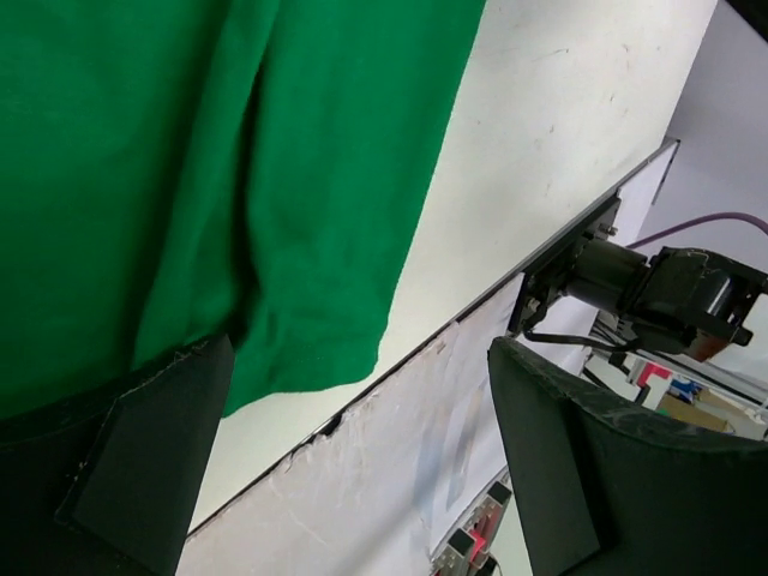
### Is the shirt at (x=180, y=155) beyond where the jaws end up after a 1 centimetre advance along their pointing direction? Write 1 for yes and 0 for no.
1

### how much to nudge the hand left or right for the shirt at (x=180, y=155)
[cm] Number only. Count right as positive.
-4.7

